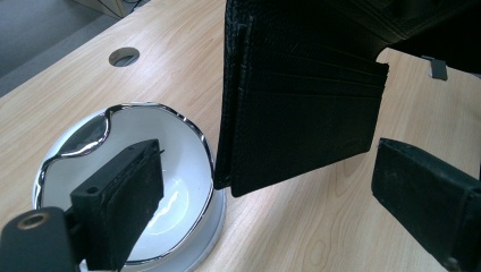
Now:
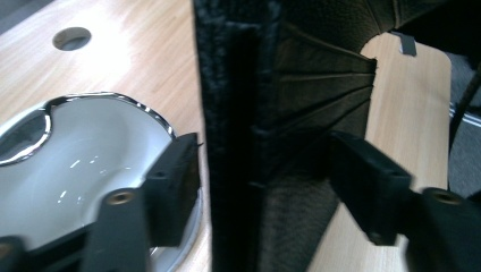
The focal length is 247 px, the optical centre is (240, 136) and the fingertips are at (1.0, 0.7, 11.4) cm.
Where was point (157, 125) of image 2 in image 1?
[191, 133]
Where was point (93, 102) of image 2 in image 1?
[142, 111]
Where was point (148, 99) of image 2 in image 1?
[184, 111]
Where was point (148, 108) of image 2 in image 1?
[185, 118]
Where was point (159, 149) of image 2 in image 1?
[190, 155]
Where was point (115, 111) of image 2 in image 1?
[157, 120]
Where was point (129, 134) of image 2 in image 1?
[167, 140]
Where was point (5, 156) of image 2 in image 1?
[73, 150]
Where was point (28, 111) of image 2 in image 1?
[93, 116]
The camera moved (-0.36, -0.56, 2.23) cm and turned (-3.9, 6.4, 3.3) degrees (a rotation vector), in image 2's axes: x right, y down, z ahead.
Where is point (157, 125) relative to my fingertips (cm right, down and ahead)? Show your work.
In image 1: (191, 133)
Lens distortion: small
Without the rotation = (191, 133) rotated by (3.9, -6.4, -3.3) degrees = (161, 120)
Parallax in y = 120 - 125 = -5 px, too small to triangulate
Depth by eye ≈ 18.8 cm
Right of the camera = (x - centre x) × depth / focal length = (157 - 240) × 18.8 / 247 = -6.3 cm
Down from the camera = (y - centre y) × depth / focal length = (125 - 136) × 18.8 / 247 = -0.8 cm
Offset = (right, down, depth) - fingertips = (-6.3, -0.8, 18.8) - (1.0, 0.7, 11.4) = (-7.3, -1.5, 7.4) cm
Between the fingers? no
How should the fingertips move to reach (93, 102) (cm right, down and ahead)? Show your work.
In image 1: (142, 111)
Lens distortion: small, but the parallax is too slight for a reliable depth
Depth by eye ≈ 17.7 cm
Right of the camera = (x - centre x) × depth / focal length = (93 - 240) × 17.7 / 247 = -10.5 cm
Down from the camera = (y - centre y) × depth / focal length = (102 - 136) × 17.7 / 247 = -2.4 cm
Offset = (right, down, depth) - fingertips = (-10.5, -2.4, 17.7) - (1.0, 0.7, 11.4) = (-11.5, -3.1, 6.3) cm
Between the fingers? no
